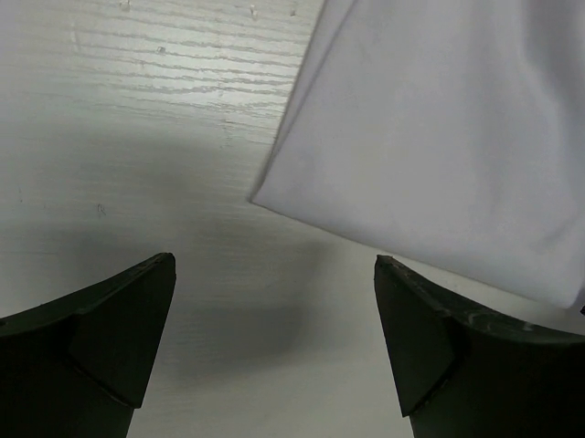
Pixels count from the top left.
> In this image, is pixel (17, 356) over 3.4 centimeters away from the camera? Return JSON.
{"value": true}
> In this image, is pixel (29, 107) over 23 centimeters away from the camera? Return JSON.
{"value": false}
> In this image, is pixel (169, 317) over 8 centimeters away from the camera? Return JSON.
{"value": true}
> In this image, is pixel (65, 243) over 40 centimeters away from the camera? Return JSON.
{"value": false}
